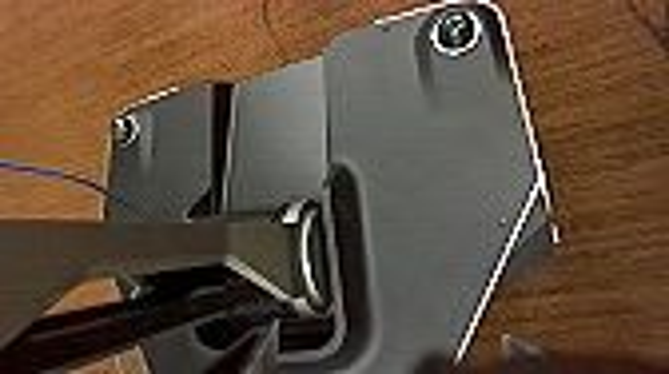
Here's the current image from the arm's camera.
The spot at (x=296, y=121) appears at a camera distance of 0.530 metres.
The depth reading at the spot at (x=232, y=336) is 0.439 metres.
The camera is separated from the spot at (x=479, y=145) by 0.397 metres.
